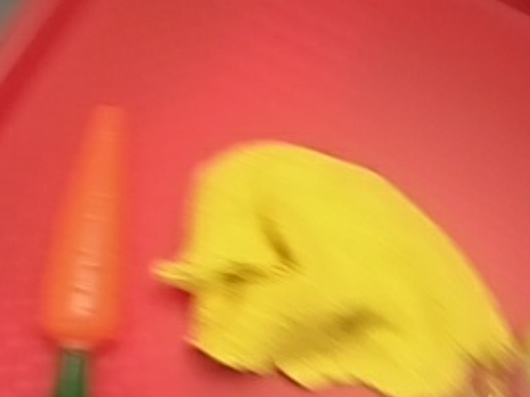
<question>What's the physical length of the yellow cloth located at (321, 280)? (Unit: metres) Format: JSON</question>
<answer>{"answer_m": 0.126}</answer>
<question>In the real world, how wide is the yellow cloth located at (321, 280)? (Unit: metres) Format: JSON</question>
<answer>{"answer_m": 0.085}</answer>
<question>what depth is the yellow cloth located at (321, 280) at
(Unit: metres) Format: JSON</question>
<answer>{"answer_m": 0.235}</answer>
<question>Depth estimate for the carrot, please. (Unit: metres) Format: JSON</question>
<answer>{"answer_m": 0.240}</answer>
